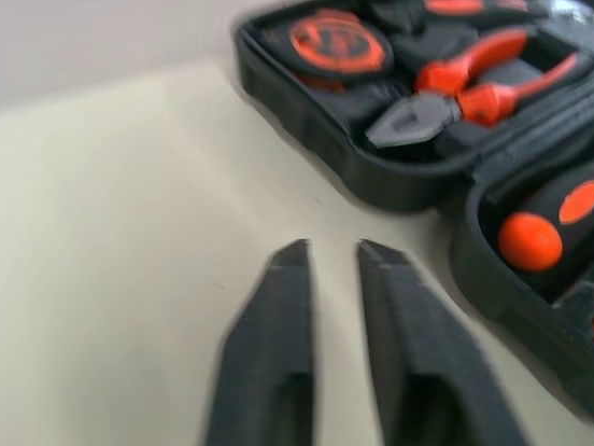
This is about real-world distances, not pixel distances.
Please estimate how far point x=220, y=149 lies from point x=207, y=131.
0.6 inches
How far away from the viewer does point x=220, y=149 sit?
7.8 inches
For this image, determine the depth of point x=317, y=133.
7.1 inches
